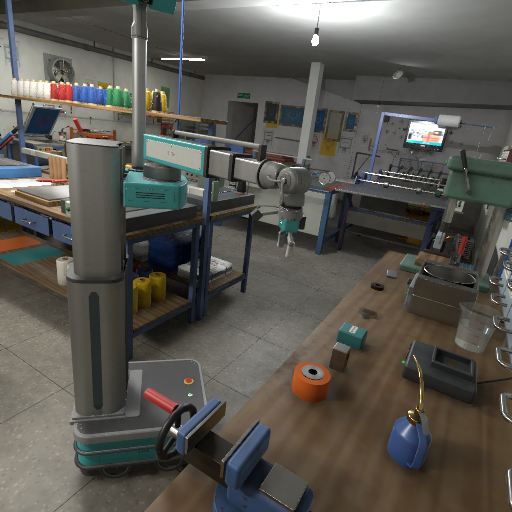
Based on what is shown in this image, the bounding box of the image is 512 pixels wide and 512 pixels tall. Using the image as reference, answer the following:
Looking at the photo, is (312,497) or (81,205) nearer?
(312,497)

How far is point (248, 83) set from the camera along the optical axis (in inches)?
366.92

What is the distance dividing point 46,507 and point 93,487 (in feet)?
0.570

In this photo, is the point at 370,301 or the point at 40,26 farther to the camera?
the point at 40,26

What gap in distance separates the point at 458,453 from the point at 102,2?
5.111 metres

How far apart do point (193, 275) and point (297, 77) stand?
291.05 inches

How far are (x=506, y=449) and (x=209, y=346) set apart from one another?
1.969 m

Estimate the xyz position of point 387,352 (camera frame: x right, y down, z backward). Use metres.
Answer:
(0.436, 0.320, -1.193)

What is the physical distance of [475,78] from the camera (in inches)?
242.52

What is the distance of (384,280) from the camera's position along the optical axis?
1815 millimetres

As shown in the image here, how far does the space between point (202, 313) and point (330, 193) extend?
2.494 metres

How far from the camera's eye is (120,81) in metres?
7.824

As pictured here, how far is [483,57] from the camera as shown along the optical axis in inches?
187.92

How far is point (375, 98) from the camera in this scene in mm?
7189

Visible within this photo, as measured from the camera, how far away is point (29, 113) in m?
6.428

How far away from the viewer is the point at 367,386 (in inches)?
40.00

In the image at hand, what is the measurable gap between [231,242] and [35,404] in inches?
128.56

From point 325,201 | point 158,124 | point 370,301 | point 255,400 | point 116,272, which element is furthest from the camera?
point 158,124

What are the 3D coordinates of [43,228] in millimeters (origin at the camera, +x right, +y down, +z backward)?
(-1439, -186, -2436)

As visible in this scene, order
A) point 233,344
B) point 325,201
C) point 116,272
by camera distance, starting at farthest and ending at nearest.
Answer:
point 325,201, point 233,344, point 116,272

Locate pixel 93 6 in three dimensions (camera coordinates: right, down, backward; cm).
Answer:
(-186.6, -286.4, -413.1)

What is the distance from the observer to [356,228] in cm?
523.1
